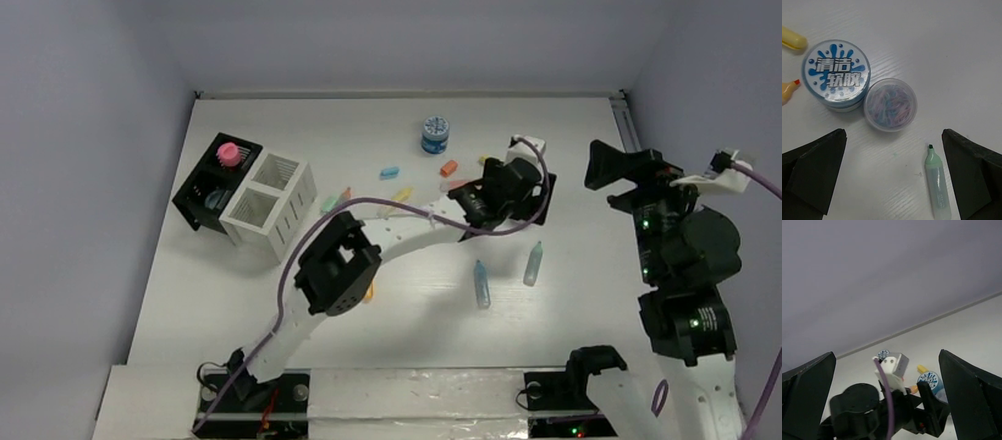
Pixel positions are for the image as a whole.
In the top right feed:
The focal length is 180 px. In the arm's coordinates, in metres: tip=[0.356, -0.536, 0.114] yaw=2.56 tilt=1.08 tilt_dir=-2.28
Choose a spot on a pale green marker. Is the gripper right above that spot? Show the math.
Pale green marker: pixel (938, 183)
Where the gripper would land: (879, 136)
Error right in the image ≈ 0.081 m
Error up in the image ≈ -0.063 m
Image right, in the arm's axes = (cos(yaw), sin(yaw)) = (cos(2.56), sin(2.56)) = (-0.836, 0.549)
Image up, in the arm's axes = (-sin(yaw), cos(yaw)) = (-0.549, -0.836)
Move = error right * image right + error up * image up = 0.081 * (-0.836, 0.549) + (-0.063) * (-0.549, -0.836) = (-0.033, 0.097) m
Goal = tip + move = (0.356, -0.536) + (-0.033, 0.097) = (0.323, -0.439) m
Distance to move = sqrt((-0.033)^2 + 0.097^2) = 0.102 m
Lined up (within 0.02 m)? 0.102 >= 0.02, so no
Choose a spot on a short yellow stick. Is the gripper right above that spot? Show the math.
Short yellow stick: pixel (786, 35)
Where the gripper would land: (879, 136)
Error right in the image ≈ -0.115 m
Error up in the image ≈ 0.116 m
Image right, in the arm's axes = (cos(yaw), sin(yaw)) = (cos(2.56), sin(2.56)) = (-0.836, 0.549)
Image up, in the arm's axes = (-sin(yaw), cos(yaw)) = (-0.549, -0.836)
Move = error right * image right + error up * image up = -0.115 * (-0.836, 0.549) + 0.116 * (-0.549, -0.836) = (0.032, -0.160) m
Goal = tip + move = (0.356, -0.536) + (0.032, -0.160) = (0.388, -0.696) m
Distance to move = sqrt(0.032^2 + (-0.160)^2) = 0.163 m
Lined up (within 0.02 m)? 0.163 >= 0.02, so no
